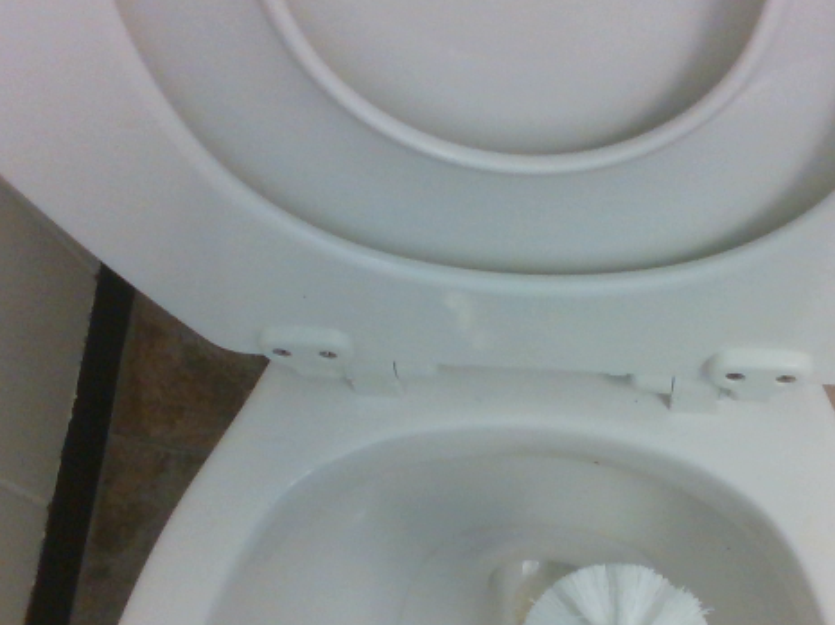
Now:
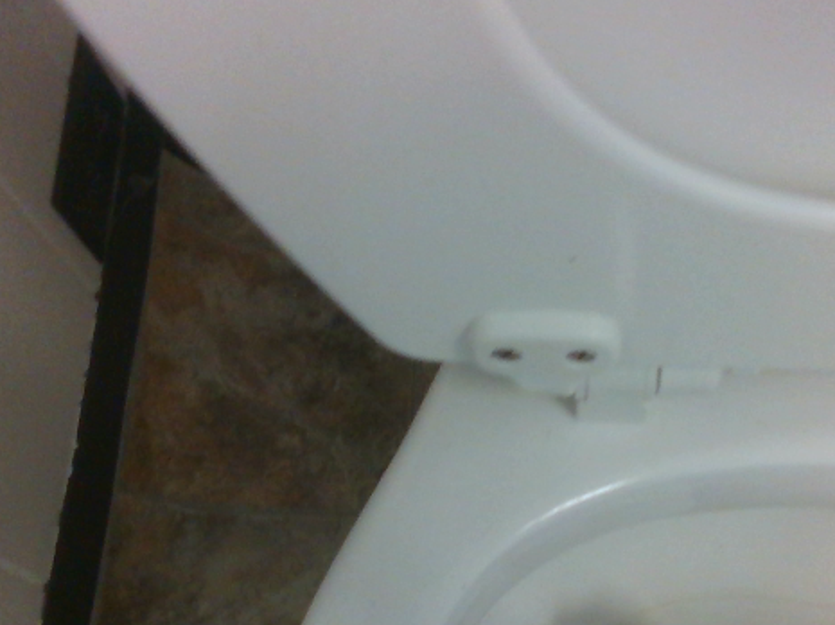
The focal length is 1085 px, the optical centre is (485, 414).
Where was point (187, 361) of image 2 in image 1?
[171, 333]
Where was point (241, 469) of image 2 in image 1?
[209, 420]
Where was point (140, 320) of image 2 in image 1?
[135, 298]
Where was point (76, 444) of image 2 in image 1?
[80, 396]
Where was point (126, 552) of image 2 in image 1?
[117, 482]
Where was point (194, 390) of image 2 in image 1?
[175, 356]
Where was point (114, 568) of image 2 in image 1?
[106, 495]
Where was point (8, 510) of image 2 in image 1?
[21, 445]
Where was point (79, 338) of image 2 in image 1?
[85, 312]
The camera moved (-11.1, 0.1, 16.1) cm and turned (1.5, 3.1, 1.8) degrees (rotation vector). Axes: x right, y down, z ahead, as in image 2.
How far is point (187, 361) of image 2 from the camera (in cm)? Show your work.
Match in image 1: (171, 333)
Lens distortion: small
Corrected for the turn = (171, 333) rotated by (-1.5, -3.1, -1.8) degrees = (105, 371)
Disparity in x = 105 - 187 = -82 px
Pixels from centre = 105 - 485 = -380 px
Depth = (focal length * move right - pixels from centre * move ahead) / disparity = (1085 * (-11.1) - (-380) * 16.1) / (-82) = (-12043.5 - (-6118)) / (-82) = -5925.5 / (-82) = 72.3 cm
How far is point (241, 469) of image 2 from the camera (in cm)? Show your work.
Match in image 1: (209, 420)
Lens distortion: small
Corrected for the turn = (209, 420) rotated by (-1.5, -3.1, -1.8) degrees = (146, 458)
Disparity in x = 146 - 241 = -95 px
Pixels from centre = 146 - 485 = -339 px
Depth = (focal length * move right - pixels from centre * move ahead) / disparity = (1085 * (-11.1) - (-339) * 16.1) / (-95) = (-12043.5 - (-5457.9)) / (-95) = -6585.6 / (-95) = 69.3 cm
